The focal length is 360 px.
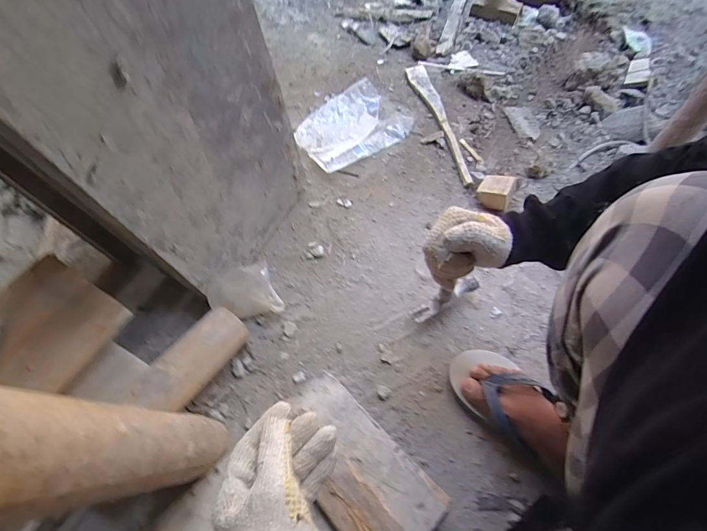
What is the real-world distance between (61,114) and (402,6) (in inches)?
41.40

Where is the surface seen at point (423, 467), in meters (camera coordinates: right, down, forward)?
(0.099, 0.285, 0.510)

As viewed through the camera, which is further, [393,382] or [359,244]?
[359,244]

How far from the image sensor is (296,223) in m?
0.703

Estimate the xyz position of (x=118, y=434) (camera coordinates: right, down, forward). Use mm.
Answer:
(-174, 125, 268)

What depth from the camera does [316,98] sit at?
884mm

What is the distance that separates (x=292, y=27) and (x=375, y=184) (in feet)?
1.971

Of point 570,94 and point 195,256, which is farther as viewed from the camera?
point 570,94

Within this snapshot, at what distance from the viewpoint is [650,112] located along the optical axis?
0.791 meters

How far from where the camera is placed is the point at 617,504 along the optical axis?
8.22 inches

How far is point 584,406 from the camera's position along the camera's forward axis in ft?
1.064

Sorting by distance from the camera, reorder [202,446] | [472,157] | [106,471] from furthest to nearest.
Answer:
[472,157], [202,446], [106,471]

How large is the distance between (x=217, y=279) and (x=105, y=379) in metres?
0.191

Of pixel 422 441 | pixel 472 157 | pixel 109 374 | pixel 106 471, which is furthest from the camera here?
pixel 472 157

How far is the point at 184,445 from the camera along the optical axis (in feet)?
1.232

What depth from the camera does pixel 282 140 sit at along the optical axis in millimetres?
607

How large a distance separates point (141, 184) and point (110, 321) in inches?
7.83

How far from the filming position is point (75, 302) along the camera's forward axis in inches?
19.63

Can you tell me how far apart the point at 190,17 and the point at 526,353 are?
64.8 cm

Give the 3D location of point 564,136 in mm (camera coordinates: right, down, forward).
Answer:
(472, -287, 810)

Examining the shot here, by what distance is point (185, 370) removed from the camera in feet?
1.568

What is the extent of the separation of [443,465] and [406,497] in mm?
80

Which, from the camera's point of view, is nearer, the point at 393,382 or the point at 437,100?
the point at 393,382
